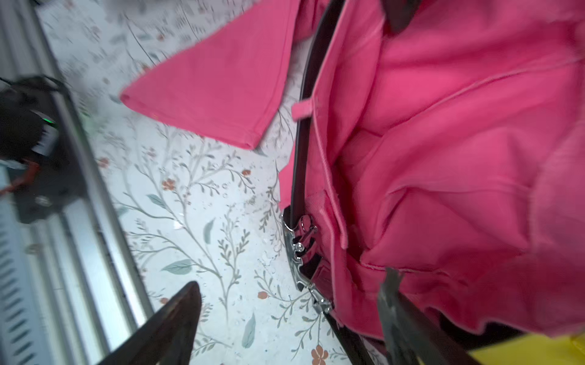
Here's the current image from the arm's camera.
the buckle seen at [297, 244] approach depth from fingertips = 6.4 cm
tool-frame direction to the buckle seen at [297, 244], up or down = down
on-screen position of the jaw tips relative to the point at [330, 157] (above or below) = below
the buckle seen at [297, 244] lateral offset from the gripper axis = 0.5 cm right
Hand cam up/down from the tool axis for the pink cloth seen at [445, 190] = up
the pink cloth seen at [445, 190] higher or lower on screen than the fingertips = higher
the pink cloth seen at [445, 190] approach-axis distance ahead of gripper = 6.2 cm
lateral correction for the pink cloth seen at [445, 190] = right
